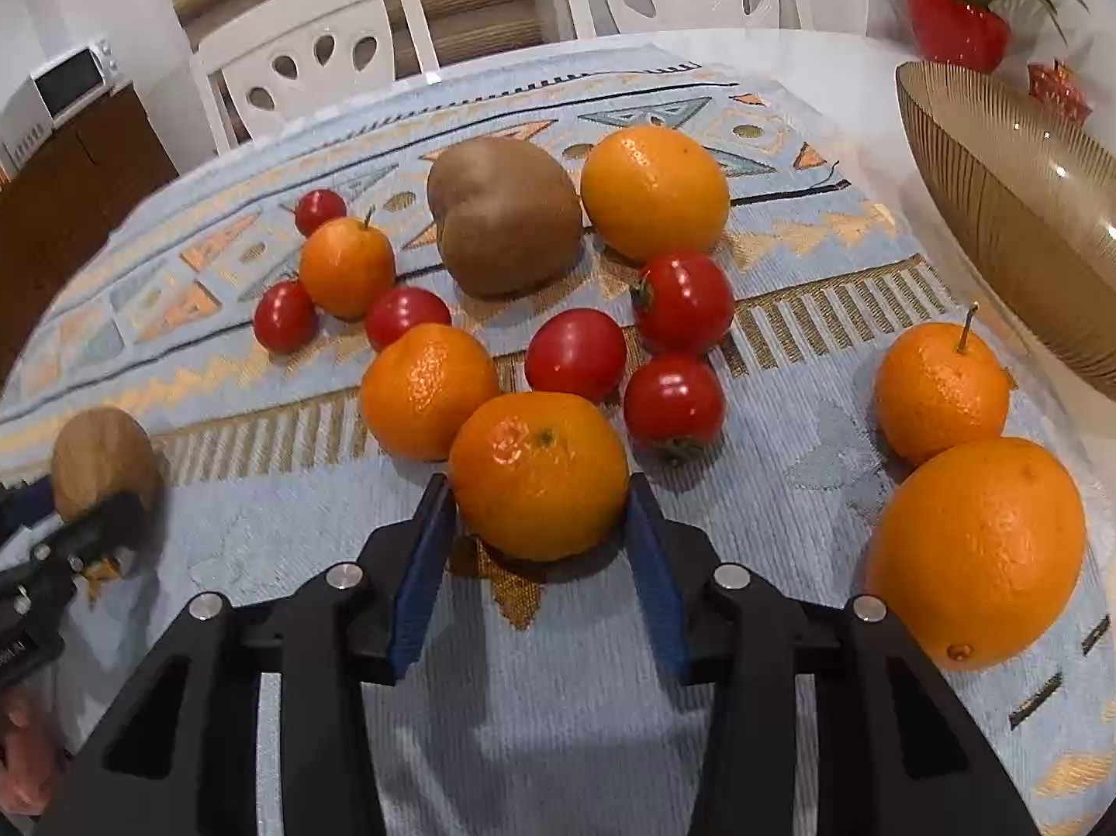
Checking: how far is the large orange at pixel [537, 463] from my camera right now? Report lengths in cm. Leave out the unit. 10.3
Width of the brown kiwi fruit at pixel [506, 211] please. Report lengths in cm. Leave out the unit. 5.2
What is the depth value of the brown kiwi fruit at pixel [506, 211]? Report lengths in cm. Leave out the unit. 15.2
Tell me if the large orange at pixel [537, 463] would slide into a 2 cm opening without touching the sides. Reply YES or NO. NO.
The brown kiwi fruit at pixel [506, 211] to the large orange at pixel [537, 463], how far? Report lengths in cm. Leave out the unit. 8.8
